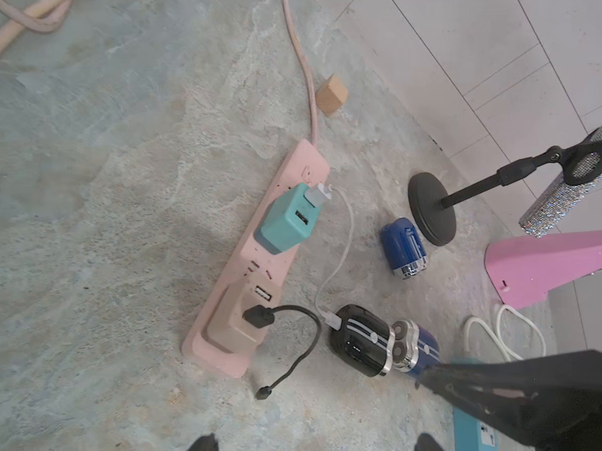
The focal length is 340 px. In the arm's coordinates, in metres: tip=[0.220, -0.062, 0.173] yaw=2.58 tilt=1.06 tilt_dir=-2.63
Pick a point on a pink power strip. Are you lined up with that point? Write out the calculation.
Pink power strip: at (224, 360)
Going straight down, the gripper lands at: (147, 426)
Gap right in the picture ≈ 0.042 m
Gap up in the picture ≈ 0.040 m
Picture right, in the arm's axes = (cos(yaw), sin(yaw)) = (cos(2.58), sin(2.58)) = (-0.846, 0.533)
Picture up, in the arm's axes = (-sin(yaw), cos(yaw)) = (-0.533, -0.846)
Move = gap right * picture right + gap up * picture up = 0.042 * (-0.846, 0.533) + 0.040 * (-0.533, -0.846) = (-0.057, -0.011) m
New position = tip + move = (0.220, -0.062) + (-0.057, -0.011) = (0.163, -0.073) m
Length of the move = sqrt((-0.057)^2 + (-0.011)^2) = 0.058 m
Lined up (within 0.02 m)? 0.058 >= 0.02, so no
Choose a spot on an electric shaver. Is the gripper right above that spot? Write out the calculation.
Electric shaver: at (362, 342)
Going straight down, the gripper lands at: (147, 426)
Gap right in the picture ≈ 0.170 m
Gap up in the picture ≈ 0.062 m
Picture right, in the arm's axes = (cos(yaw), sin(yaw)) = (cos(2.58), sin(2.58)) = (-0.846, 0.533)
Picture up, in the arm's axes = (-sin(yaw), cos(yaw)) = (-0.533, -0.846)
Move = gap right * picture right + gap up * picture up = 0.170 * (-0.846, 0.533) + 0.062 * (-0.533, -0.846) = (-0.177, 0.038) m
New position = tip + move = (0.220, -0.062) + (-0.177, 0.038) = (0.043, -0.024) m
Length of the move = sqrt((-0.177)^2 + 0.038^2) = 0.181 m
Lined up (within 0.02 m)? 0.181 >= 0.02, so no
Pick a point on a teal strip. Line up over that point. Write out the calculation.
Teal strip: at (482, 440)
Going straight down, the gripper lands at: (147, 426)
Gap right in the picture ≈ 0.370 m
Gap up in the picture ≈ -0.025 m
Picture right, in the arm's axes = (cos(yaw), sin(yaw)) = (cos(2.58), sin(2.58)) = (-0.846, 0.533)
Picture up, in the arm's axes = (-sin(yaw), cos(yaw)) = (-0.533, -0.846)
Move = gap right * picture right + gap up * picture up = 0.370 * (-0.846, 0.533) + (-0.025) * (-0.533, -0.846) = (-0.300, 0.218) m
New position = tip + move = (0.220, -0.062) + (-0.300, 0.218) = (-0.080, 0.156) m
Length of the move = sqrt((-0.300)^2 + 0.218^2) = 0.371 m
Lined up already (within 0.02 m)? 0.371 >= 0.02, so no
